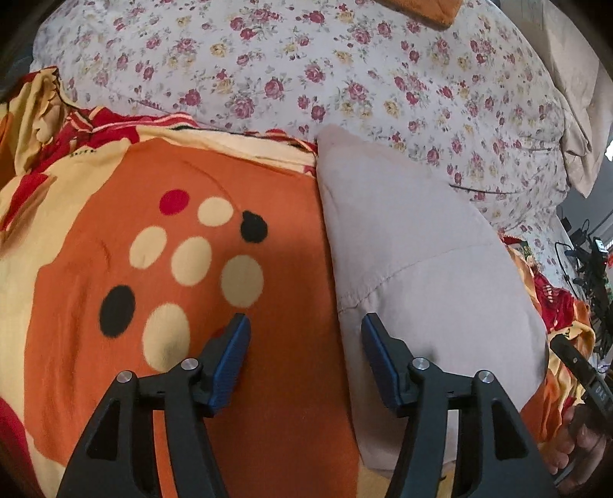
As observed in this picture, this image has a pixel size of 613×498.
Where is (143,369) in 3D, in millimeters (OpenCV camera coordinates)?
(-87, 60, 93)

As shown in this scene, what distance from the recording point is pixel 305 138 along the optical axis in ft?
0.93

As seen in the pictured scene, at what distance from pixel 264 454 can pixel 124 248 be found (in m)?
0.16

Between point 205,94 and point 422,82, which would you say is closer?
point 205,94

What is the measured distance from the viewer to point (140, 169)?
180mm

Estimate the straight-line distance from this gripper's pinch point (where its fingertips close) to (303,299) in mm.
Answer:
27

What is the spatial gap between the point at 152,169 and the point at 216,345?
19.5cm

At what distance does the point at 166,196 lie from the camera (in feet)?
0.56

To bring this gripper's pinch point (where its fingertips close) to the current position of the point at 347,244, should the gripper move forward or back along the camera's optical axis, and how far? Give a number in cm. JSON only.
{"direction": "forward", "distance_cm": 3.6}

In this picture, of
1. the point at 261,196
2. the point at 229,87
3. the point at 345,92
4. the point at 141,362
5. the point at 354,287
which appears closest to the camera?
the point at 141,362

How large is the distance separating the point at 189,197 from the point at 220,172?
0.05 m

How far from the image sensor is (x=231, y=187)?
0.684 ft

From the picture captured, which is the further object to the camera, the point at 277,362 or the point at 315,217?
the point at 315,217

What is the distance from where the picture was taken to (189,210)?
0.567ft

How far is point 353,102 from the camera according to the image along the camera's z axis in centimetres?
26.7

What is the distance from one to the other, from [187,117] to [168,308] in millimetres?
255

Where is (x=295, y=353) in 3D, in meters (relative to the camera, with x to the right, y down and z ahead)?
(-0.007, 0.056, 0.130)

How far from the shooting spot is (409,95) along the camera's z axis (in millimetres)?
273

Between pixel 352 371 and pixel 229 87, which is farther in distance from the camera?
pixel 229 87

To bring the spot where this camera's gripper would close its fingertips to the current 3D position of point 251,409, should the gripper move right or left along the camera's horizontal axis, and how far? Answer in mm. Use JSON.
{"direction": "left", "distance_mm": 28}

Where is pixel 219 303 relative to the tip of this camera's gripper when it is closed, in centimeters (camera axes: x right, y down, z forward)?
(-5.2, -0.7, 0.4)

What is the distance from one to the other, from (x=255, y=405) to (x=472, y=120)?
518 millimetres

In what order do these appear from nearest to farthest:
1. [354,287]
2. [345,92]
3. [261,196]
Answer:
[354,287], [261,196], [345,92]

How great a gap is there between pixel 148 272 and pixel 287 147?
22.8cm

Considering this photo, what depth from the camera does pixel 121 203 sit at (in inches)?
5.89

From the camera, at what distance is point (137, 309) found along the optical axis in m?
0.11

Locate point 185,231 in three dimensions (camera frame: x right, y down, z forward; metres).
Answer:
(-0.090, -0.019, 0.159)
